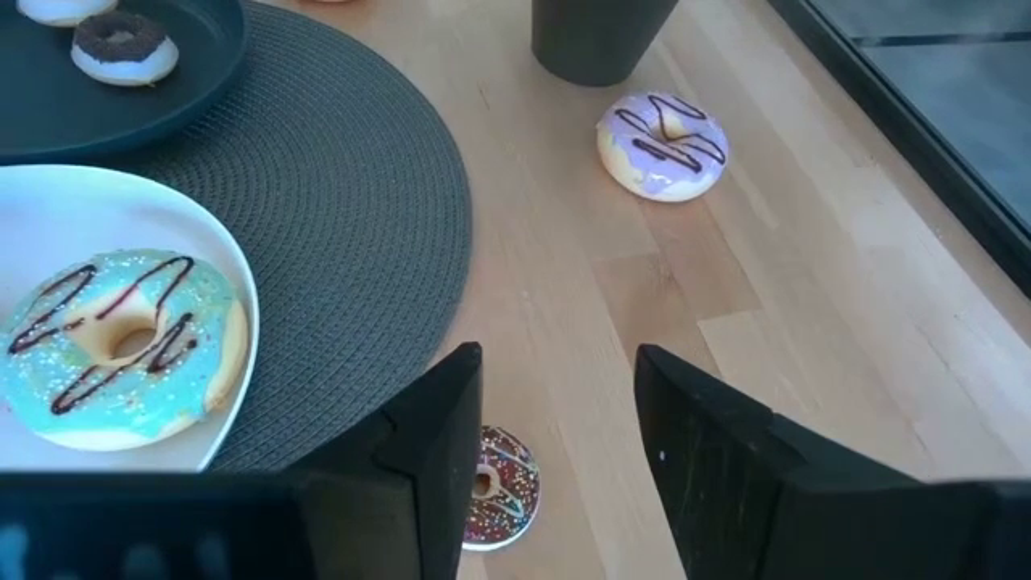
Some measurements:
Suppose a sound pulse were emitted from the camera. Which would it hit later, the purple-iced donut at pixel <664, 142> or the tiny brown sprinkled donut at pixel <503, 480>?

the purple-iced donut

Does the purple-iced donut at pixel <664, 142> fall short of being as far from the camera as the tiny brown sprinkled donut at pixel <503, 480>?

no

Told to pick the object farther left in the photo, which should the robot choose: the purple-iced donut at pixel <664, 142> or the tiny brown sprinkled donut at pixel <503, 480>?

the tiny brown sprinkled donut

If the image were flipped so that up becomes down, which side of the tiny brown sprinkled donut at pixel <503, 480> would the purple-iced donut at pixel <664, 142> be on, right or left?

right

